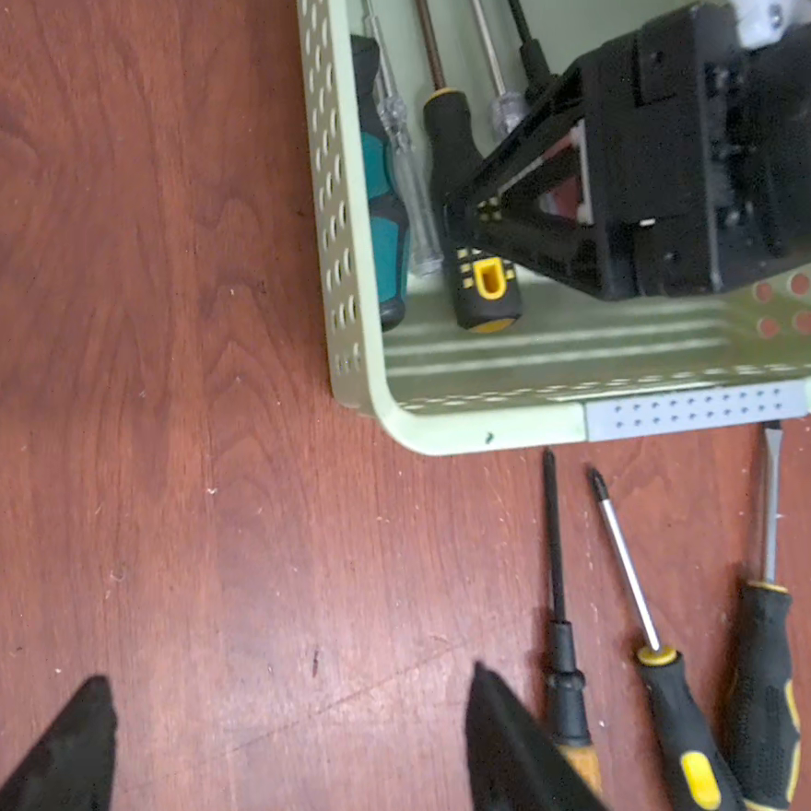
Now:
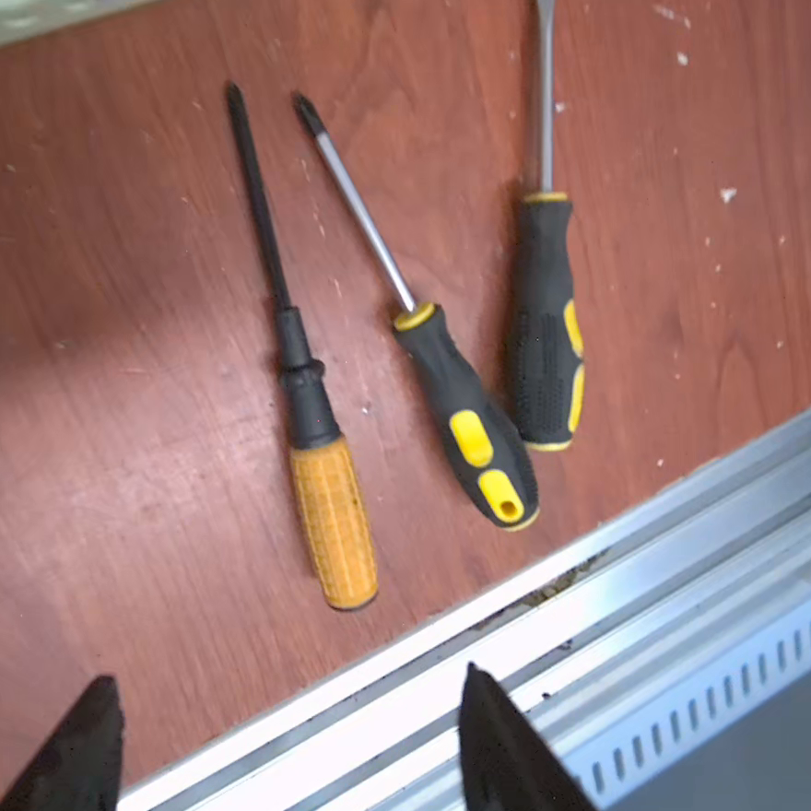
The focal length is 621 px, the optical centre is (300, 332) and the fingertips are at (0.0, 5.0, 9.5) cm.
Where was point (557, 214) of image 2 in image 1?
[779, 602]
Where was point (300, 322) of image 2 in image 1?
[571, 635]
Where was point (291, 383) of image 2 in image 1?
[559, 684]
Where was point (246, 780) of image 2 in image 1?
out of view
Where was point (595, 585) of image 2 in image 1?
out of view
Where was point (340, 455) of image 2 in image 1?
[592, 760]
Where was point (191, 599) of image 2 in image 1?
out of view
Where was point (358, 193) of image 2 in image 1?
[625, 545]
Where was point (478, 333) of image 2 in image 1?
[701, 683]
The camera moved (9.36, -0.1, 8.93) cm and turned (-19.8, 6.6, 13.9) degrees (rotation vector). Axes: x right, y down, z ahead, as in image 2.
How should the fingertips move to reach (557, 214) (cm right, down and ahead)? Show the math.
Match in image 1: (779, 602)
Lens distortion: small
Corrected for the turn = (779, 602) rotated by (19.8, -6.6, -13.9) degrees = (673, 266)
Shift in x = 673 - 557 = 116 px
Pixels from centre = 673 - 300 = 373 px
Depth = (focal length · move right - pixels from centre · move ahead) / shift = (621 · 9.36 - 373 · 8.93) / 116 = (5812.56 - 3330.89) / 116 = 2481.67 / 116 = 21.4 cm
Right of the camera ≈ 8.9 cm
Down from the camera ≈ -3.8 cm
From the fingertips = (right, down, depth) - fingertips = (8.9, -3.8, 21.4) - (0.0, 5.0, 9.5) = (8.9, -8.8, 11.9) cm
Between the fingers? no
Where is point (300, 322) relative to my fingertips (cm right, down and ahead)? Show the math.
Match in image 1: (571, 635)
Lens distortion: small
Corrected for the turn = (571, 635) rotated by (19.8, -6.6, -13.9) degrees = (504, 339)
Shift in x = 504 - 300 = 204 px
Pixels from centre = 504 - 300 = 204 px
Depth = (focal length · move right - pixels from centre · move ahead) / shift = (621 · 9.36 - 204 · 8.93) / 204 = (5812.56 - 1821.72) / 204 = 3990.84 / 204 = 19.6 cm
Right of the camera = (x - centre x) · depth / focal length = (300 - 300) · 19.6 / 621 = 0.0 cm
Down from the camera = (y - centre y) · depth / focal length = (322 - 332) · 19.6 / 621 = -0.3 cm
From the fingertips = (right, down, depth) - fingertips = (0.0, -0.3, 19.6) - (0.0, 5.0, 9.5) = (0.0, -5.3, 10.1) cm
Between the fingers? no
